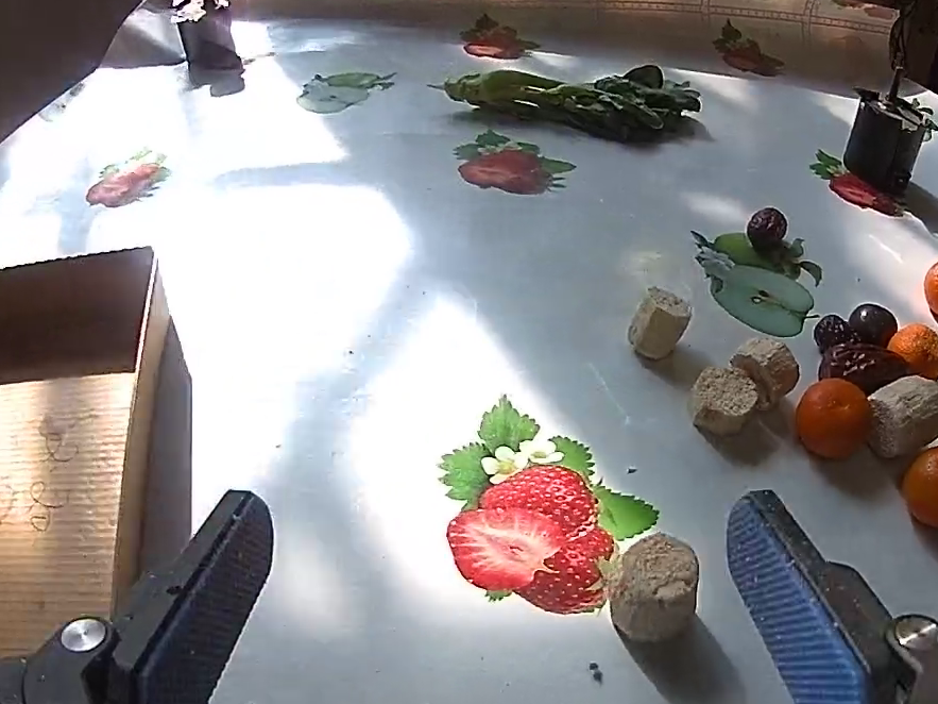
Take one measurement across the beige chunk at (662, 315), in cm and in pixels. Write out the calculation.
Real size ≈ 3.0 cm
Edges: (642, 356), (674, 293)
Apparent size = √((674 - 642)² + (356 - 293)²) = 71 px
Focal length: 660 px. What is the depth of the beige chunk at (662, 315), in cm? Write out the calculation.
Distance from the camera = focal length · real size / apparent size = 660 · 3.0 / 71 = 27.9 cm
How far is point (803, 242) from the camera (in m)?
0.361
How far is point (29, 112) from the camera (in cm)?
120.6
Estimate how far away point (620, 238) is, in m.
0.350
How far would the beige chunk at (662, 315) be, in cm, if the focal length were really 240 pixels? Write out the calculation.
Distance from the camera = focal length · real size / apparent size = 240 · 3.0 / 71 = 10.1 cm
